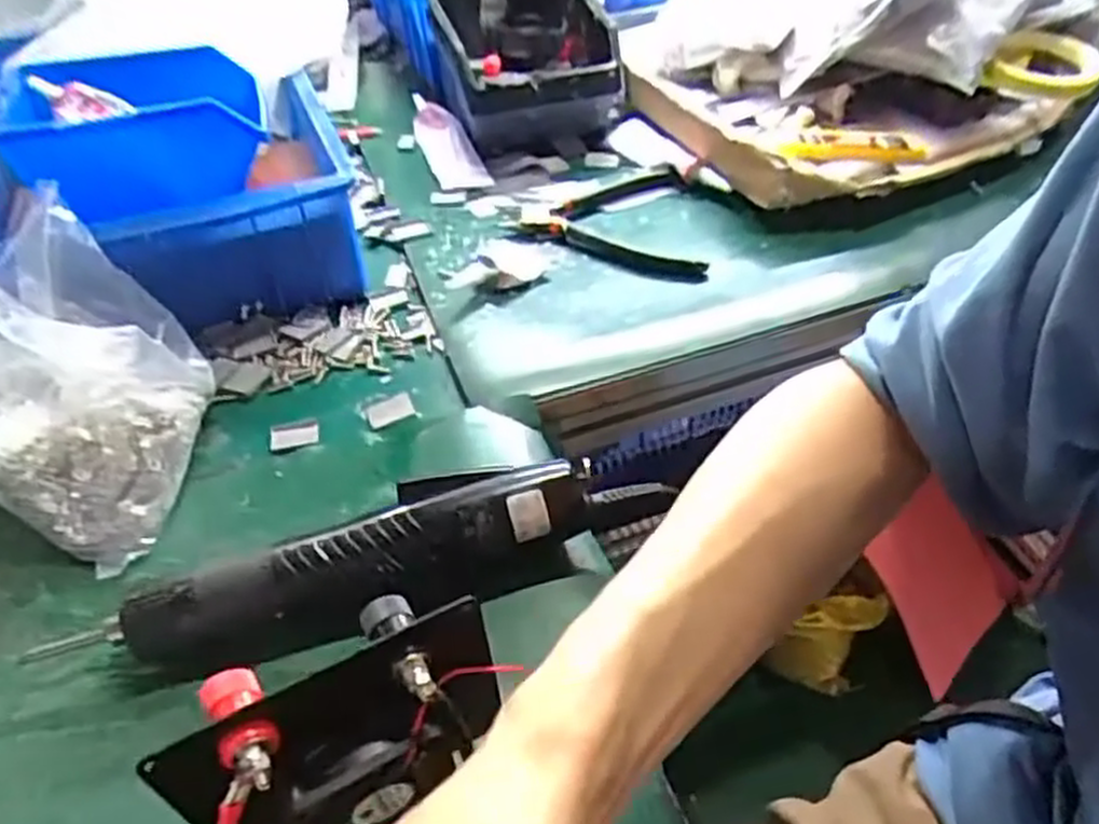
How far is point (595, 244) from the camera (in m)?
0.582
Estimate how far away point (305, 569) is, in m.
0.349
